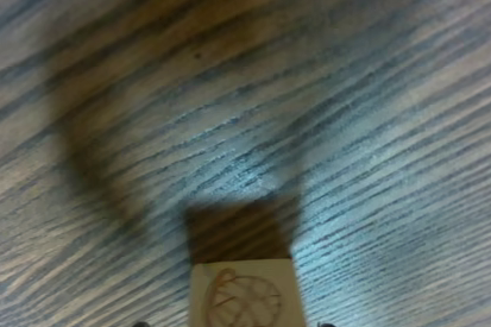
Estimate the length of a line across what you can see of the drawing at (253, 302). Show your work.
Real span ≈ 2.0 cm
Opposite edges: (204, 310), (280, 299)
Span in pixels = √((280 - 204)² + (310 - 299)²) = 77 px
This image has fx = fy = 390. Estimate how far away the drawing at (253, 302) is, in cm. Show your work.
Distance from the camera = focal length · real span / span in pixels = 390 · 2.0 / 77 = 10.1 cm
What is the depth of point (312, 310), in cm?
12.7
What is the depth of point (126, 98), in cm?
8.4
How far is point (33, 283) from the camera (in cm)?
11.6
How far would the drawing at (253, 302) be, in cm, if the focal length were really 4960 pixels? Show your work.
Distance from the camera = focal length · real span / span in pixels = 4960 · 2.0 / 77 = 128.8 cm
